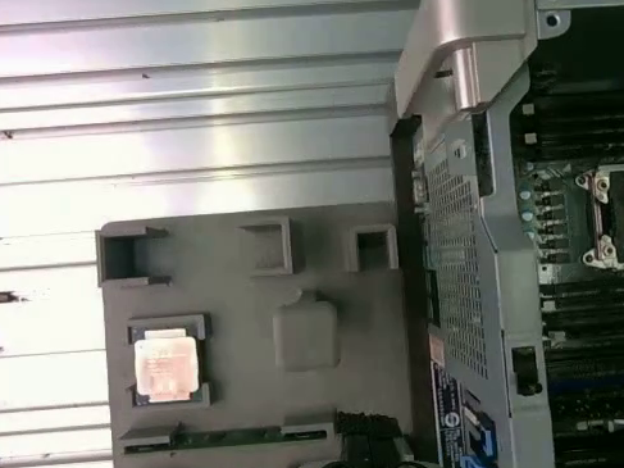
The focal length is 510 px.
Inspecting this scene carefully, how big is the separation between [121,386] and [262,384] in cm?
10.0

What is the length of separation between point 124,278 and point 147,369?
2.53 inches

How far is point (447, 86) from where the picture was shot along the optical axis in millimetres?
273

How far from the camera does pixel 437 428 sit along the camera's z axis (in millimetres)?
347

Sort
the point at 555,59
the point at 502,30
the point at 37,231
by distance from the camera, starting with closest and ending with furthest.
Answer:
the point at 502,30
the point at 555,59
the point at 37,231

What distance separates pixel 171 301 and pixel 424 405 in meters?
0.195

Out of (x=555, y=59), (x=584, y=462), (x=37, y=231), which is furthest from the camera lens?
(x=37, y=231)

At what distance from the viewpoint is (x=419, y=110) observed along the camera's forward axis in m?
0.309

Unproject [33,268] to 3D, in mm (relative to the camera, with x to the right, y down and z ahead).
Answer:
(-204, 26, 380)

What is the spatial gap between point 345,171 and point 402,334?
12.6 cm

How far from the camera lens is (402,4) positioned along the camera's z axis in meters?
0.379

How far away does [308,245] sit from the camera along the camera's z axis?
0.367 m

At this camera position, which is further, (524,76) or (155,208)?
(155,208)

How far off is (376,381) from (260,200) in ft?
0.509

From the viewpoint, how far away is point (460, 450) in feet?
1.123

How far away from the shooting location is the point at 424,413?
13.82 inches

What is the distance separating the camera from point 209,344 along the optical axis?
36.4 cm

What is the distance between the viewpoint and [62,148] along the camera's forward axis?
382 millimetres

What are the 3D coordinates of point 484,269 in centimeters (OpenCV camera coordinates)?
(7.5, 1.6, 21.6)

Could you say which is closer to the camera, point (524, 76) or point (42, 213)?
point (524, 76)

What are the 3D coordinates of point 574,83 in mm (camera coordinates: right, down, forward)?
(184, -105, 346)

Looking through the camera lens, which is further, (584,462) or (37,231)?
(37,231)

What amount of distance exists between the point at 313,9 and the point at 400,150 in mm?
128
